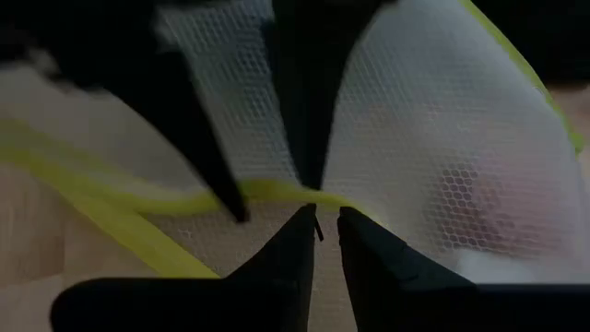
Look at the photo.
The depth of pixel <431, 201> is 18.1cm.
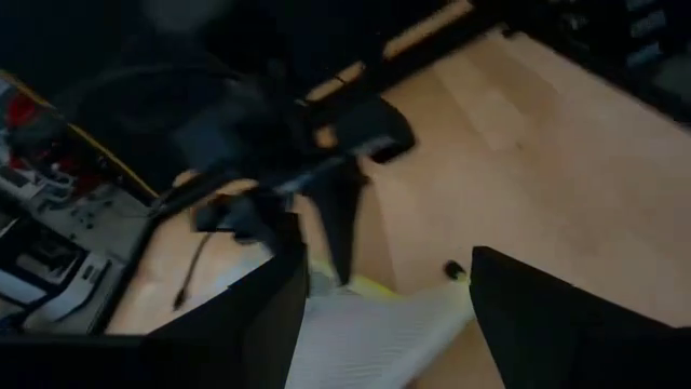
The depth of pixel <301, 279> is 9.5cm.
